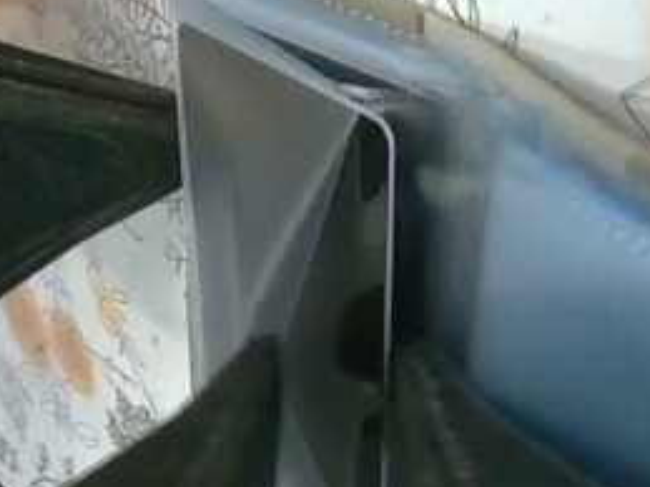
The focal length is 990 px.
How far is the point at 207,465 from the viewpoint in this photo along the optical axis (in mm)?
95

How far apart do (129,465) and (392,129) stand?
5.5 centimetres

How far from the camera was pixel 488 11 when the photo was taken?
0.407ft

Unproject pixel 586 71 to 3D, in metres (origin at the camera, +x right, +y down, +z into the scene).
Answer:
(0.031, -0.020, 0.115)

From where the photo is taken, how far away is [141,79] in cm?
20.8

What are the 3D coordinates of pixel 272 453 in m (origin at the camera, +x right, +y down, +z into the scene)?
(-0.007, 0.029, 0.137)

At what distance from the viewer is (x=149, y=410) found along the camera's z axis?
26.4 cm

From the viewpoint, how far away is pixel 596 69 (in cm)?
11.4

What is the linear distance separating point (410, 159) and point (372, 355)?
32 mm

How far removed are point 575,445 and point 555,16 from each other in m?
0.050

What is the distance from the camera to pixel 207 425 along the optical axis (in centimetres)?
10.7

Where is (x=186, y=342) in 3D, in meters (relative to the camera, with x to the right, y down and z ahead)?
(-0.032, 0.023, 0.231)

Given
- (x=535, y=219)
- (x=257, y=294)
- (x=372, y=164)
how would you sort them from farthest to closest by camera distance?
(x=257, y=294)
(x=372, y=164)
(x=535, y=219)

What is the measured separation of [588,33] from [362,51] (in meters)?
0.033

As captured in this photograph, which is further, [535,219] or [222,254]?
[222,254]

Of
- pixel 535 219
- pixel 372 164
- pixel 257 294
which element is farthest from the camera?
pixel 257 294

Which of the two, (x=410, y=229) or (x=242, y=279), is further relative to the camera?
(x=242, y=279)

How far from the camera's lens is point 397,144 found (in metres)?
0.127

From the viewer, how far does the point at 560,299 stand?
0.357ft

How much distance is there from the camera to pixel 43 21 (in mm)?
240

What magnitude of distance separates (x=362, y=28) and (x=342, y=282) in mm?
36

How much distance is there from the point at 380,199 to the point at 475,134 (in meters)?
0.020
